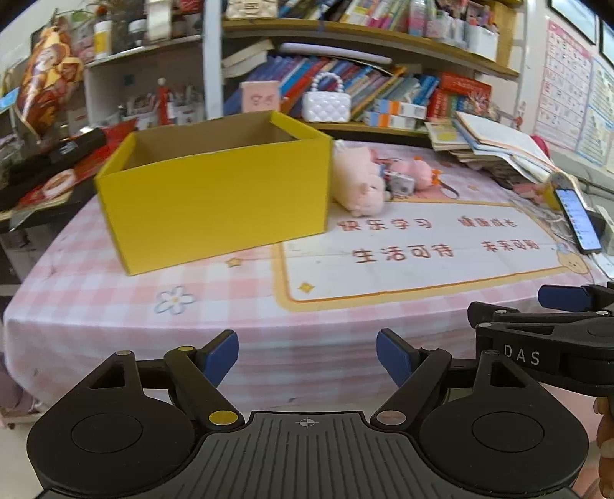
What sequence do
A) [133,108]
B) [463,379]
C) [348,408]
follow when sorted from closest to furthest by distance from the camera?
[463,379], [348,408], [133,108]

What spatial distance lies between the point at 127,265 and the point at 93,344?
9.3 cm

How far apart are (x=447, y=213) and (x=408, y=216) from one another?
0.081 metres

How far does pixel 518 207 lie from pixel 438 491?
619mm

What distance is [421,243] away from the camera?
1.124 feet

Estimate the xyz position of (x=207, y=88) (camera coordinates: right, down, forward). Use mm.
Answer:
(-247, -431, 574)

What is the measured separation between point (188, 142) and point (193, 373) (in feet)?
1.361

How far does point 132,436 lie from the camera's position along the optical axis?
1.85 inches

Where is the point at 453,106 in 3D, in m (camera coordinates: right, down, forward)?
(0.497, -0.542, 0.786)

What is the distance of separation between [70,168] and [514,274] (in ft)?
2.857

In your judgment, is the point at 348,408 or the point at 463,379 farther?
the point at 348,408

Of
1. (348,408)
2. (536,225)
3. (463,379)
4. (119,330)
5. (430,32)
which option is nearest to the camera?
(463,379)

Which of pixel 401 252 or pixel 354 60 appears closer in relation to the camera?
pixel 401 252

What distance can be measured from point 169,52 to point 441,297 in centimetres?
106.0

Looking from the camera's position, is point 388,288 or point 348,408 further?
point 348,408

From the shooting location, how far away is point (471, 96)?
68.7 centimetres

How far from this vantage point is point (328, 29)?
1.802 feet

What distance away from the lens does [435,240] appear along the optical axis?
34.8 centimetres

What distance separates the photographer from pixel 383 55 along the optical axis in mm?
684

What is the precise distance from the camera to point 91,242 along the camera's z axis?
1.036ft

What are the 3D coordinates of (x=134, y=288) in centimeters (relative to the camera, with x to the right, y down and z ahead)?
(-18.0, 2.5, 25.7)

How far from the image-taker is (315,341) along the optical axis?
248 mm

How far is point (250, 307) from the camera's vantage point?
249 millimetres
